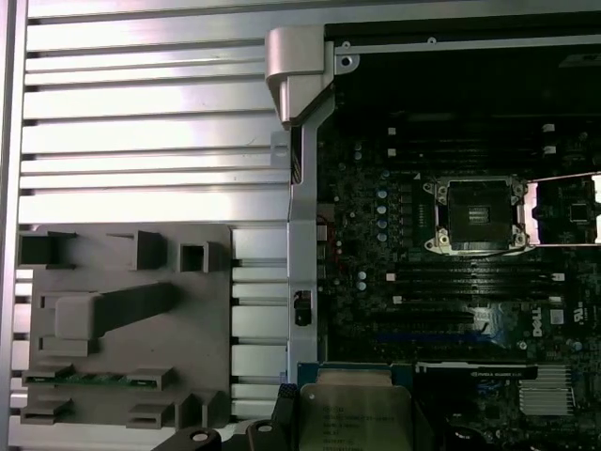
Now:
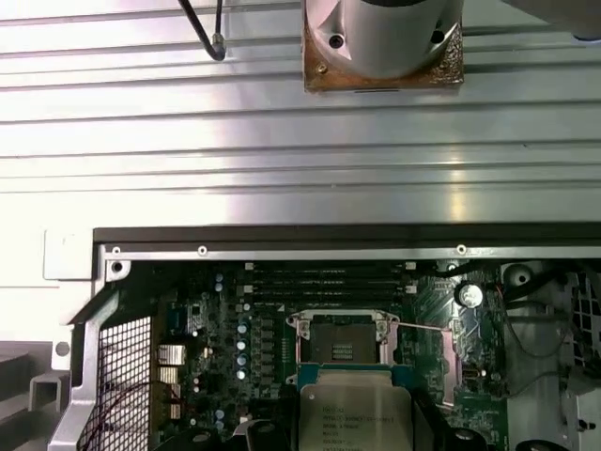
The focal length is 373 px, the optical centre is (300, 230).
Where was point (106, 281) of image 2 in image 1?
[335, 75]
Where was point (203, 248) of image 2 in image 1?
[432, 39]
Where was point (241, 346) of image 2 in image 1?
[382, 210]
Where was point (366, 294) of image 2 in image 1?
[500, 161]
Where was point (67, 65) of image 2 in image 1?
out of view
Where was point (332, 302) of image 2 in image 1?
[467, 168]
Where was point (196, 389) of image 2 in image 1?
[339, 251]
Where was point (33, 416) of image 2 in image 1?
[167, 290]
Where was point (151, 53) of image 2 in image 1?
out of view
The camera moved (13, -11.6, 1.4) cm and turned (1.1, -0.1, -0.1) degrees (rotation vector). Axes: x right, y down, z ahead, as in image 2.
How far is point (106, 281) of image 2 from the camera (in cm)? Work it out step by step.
Same point in image 1: (335, 75)
Lens distortion: small
Without the rotation = (335, 75) rotated by (-1.1, 0.1, 0.1) degrees = (336, 83)
Shift in x = 336 − 106 = 230 px
Pixels from centre = 336 − 300 = 36 px
Depth = (focal length × move right − pixels from centre × move ahead) / shift = (373 × 13 − 36 × 1.4) / 230 = (4849 − 50.4) / 230 = 4798.6 / 230 = 20.9 cm
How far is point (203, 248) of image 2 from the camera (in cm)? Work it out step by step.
Same point in image 1: (432, 39)
Lens distortion: small
Without the rotation = (432, 39) rotated by (-1.1, 0.1, 0.1) degrees = (432, 48)
Shift in x = 432 − 203 = 229 px
Pixels from centre = 432 − 300 = 132 px
Depth = (focal length × move right − pixels from centre × move ahead) / shift = (373 × 13 − 132 × 1.4) / 229 = (4849 − 184.8) / 229 = 4664.2 / 229 = 20.4 cm
